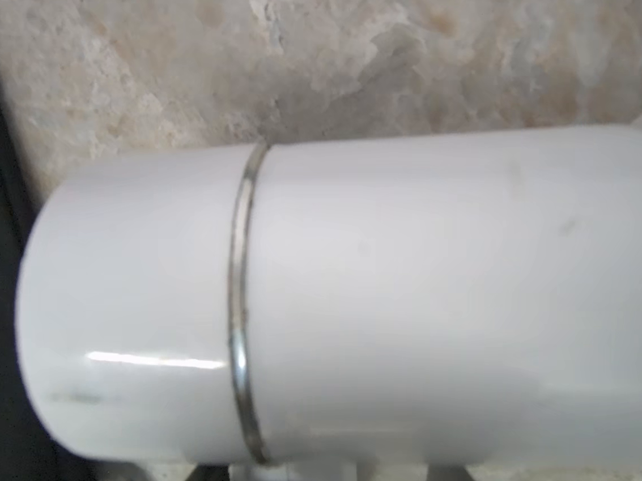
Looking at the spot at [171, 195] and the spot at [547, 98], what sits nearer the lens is the spot at [171, 195].
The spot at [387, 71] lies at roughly 110mm from the camera.
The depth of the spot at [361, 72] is 111mm.
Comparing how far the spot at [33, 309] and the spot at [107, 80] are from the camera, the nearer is the spot at [33, 309].
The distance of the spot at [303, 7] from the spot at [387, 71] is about 29mm.
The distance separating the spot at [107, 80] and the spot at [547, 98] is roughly 130mm.
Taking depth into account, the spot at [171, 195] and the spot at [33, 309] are 30mm apart.
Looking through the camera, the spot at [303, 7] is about 112mm away.
